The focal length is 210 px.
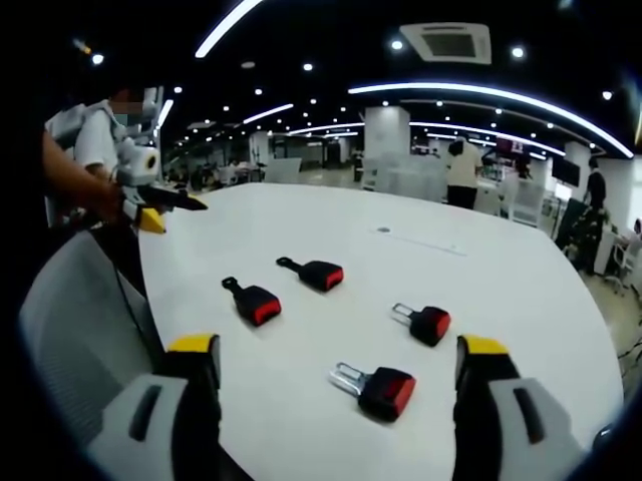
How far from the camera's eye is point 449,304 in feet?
0.997

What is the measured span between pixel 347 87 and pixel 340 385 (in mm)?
5243

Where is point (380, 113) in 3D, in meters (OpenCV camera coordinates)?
(1.411, -3.612, 4.854)

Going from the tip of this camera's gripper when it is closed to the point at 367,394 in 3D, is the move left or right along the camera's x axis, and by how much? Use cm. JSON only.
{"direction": "right", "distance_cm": 3.2}

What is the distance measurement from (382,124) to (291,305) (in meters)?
5.918

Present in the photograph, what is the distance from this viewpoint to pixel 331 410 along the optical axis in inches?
6.46

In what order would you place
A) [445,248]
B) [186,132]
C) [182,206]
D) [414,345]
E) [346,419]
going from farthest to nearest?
[186,132]
[445,248]
[182,206]
[414,345]
[346,419]

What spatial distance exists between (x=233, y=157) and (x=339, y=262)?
262.28 inches

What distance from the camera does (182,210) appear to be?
38.97 inches

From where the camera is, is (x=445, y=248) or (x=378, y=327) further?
(x=445, y=248)

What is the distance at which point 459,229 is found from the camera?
0.636 meters

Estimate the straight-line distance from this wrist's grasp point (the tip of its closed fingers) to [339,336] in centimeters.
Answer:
14.8

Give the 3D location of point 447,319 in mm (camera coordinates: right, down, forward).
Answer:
(161, 100, 243)

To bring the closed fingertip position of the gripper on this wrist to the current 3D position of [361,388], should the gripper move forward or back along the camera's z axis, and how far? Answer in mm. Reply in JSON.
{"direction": "forward", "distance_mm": 56}

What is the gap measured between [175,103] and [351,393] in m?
5.599

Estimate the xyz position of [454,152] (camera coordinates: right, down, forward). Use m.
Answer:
(1.535, -1.135, 2.071)

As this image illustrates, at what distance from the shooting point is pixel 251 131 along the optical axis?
563.8 centimetres

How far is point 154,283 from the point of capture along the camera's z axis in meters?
0.352

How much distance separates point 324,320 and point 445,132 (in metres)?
6.981

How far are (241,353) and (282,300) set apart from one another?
0.396 ft

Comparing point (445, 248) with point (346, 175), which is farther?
point (346, 175)

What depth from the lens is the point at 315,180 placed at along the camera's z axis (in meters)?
5.351

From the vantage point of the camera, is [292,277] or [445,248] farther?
[445,248]

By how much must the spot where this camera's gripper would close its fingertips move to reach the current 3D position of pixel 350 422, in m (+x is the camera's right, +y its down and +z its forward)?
(0.017, 0.108, 0.025)

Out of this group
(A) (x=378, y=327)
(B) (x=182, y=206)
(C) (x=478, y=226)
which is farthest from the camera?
(C) (x=478, y=226)

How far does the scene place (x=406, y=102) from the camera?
439.1 centimetres

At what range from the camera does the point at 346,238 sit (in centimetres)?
56.4
